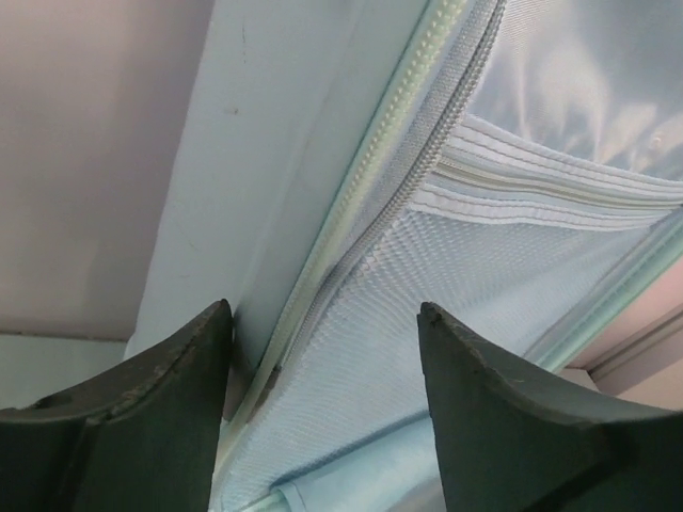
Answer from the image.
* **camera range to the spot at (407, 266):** 7.1 inches.
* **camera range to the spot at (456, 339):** 4.2 inches.
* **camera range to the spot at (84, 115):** 11.1 inches.
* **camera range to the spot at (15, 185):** 11.9 inches.
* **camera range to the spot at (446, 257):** 7.7 inches.
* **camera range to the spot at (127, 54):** 10.4 inches.
